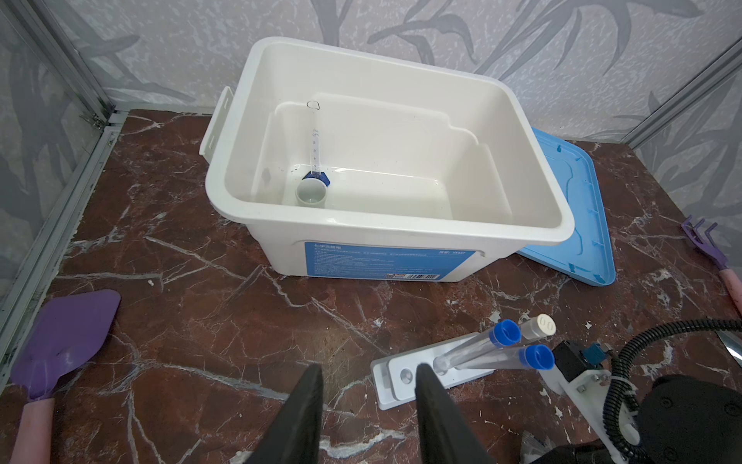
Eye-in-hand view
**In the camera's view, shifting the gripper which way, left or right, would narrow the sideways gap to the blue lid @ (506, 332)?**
right

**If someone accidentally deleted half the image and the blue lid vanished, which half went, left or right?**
right

